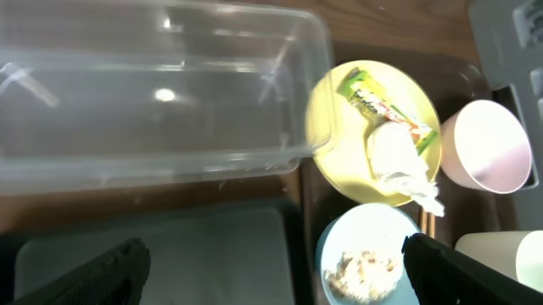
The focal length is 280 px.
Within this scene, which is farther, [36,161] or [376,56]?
[376,56]

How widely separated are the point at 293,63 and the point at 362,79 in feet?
0.340

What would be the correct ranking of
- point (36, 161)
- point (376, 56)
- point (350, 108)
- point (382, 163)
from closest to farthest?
point (36, 161)
point (382, 163)
point (350, 108)
point (376, 56)

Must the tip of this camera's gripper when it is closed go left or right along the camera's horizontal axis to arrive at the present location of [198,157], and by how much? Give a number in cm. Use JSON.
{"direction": "left", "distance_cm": 5.3}

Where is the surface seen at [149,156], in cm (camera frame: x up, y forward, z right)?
(-0.3, 28.5, -12.9)

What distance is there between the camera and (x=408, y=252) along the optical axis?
0.089m

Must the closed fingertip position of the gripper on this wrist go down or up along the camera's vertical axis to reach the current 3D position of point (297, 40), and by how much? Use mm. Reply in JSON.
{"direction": "up", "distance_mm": 144}

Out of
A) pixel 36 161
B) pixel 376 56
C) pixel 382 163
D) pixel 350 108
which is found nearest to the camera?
pixel 36 161

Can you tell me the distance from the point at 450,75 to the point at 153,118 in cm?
41.5

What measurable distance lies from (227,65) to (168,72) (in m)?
0.066

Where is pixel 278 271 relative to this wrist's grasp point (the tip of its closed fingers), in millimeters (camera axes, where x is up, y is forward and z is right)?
(-93, 198, 6)

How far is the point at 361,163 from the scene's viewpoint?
1.110 feet

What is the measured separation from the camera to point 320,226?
31.4 centimetres

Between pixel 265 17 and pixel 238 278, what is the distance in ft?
0.836

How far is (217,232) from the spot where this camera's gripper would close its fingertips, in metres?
0.205

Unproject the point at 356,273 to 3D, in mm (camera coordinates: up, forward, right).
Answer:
(-134, 305, 92)

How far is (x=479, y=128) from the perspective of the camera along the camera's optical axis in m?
0.375

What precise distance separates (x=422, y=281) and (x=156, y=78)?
12.04 inches

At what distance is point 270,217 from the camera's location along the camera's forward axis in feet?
0.991

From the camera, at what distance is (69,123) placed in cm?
27.4

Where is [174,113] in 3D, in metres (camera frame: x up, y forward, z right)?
(0.044, 0.300, -0.108)

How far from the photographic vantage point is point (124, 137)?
28.3 centimetres

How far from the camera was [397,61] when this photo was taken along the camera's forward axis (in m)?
0.386

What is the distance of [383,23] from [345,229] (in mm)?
301

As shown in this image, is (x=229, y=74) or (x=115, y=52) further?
(x=229, y=74)

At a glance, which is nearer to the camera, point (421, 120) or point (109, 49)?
point (109, 49)

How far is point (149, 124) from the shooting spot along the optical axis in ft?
0.957
